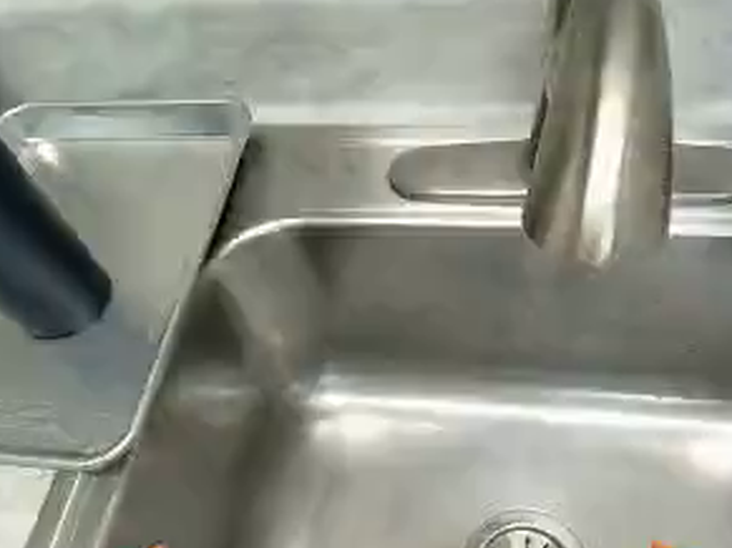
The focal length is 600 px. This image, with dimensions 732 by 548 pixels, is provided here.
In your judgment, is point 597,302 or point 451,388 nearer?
point 597,302

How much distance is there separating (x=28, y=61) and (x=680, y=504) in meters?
0.685

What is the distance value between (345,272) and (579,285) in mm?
190

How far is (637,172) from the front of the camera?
20.8 centimetres

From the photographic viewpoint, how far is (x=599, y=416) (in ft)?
1.809

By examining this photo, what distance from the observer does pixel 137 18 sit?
0.540 meters

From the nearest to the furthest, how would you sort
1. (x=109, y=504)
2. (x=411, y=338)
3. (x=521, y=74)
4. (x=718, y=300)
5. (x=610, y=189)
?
(x=610, y=189) → (x=109, y=504) → (x=718, y=300) → (x=521, y=74) → (x=411, y=338)

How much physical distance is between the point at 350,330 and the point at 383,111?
0.613 ft

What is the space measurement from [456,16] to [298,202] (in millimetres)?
176

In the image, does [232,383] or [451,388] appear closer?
[232,383]

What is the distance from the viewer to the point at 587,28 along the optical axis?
23.0 cm

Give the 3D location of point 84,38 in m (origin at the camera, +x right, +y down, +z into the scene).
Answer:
(-0.227, -0.182, 0.561)

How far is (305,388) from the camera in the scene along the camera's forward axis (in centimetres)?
59.2

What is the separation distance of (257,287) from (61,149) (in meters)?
0.224

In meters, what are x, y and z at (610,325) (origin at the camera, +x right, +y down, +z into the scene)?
(0.204, 0.043, 0.500)

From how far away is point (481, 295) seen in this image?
1.666 ft

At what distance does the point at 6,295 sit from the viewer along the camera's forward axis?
408mm

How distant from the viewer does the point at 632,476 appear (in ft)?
1.702

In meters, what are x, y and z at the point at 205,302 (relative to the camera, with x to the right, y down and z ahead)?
(-0.120, 0.024, 0.465)

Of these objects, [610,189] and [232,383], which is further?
[232,383]

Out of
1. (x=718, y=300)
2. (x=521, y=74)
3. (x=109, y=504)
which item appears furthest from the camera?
(x=521, y=74)

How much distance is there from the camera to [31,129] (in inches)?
23.19

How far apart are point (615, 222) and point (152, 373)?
0.294 meters
